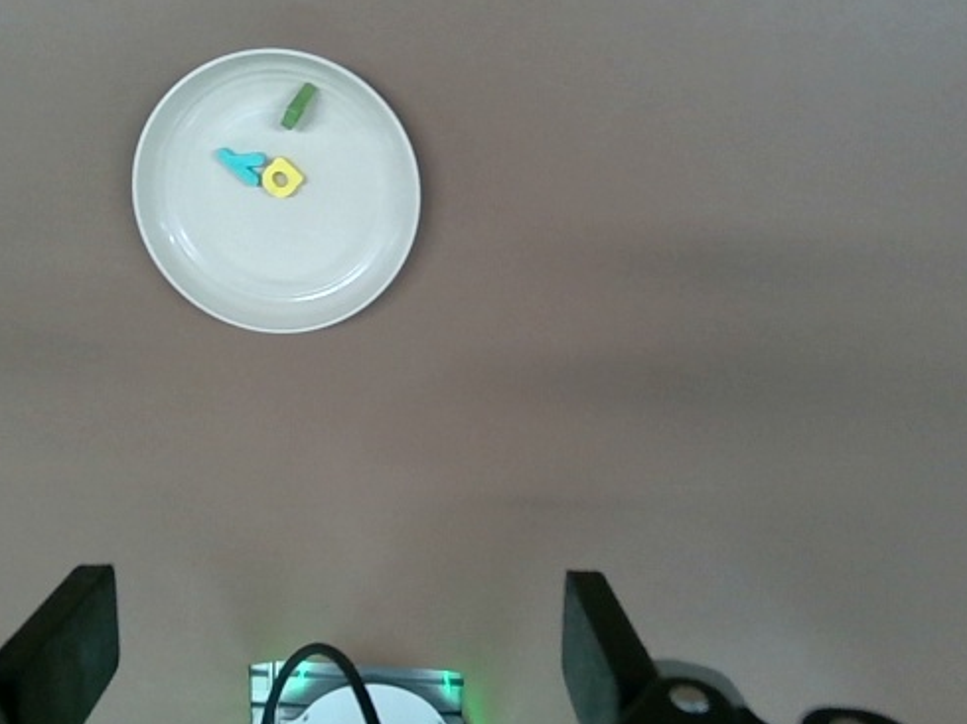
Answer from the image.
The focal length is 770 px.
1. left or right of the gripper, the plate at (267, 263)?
left
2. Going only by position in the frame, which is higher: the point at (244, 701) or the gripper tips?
the gripper tips
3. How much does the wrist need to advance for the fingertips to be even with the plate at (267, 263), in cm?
40.9
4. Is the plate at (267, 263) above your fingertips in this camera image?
yes
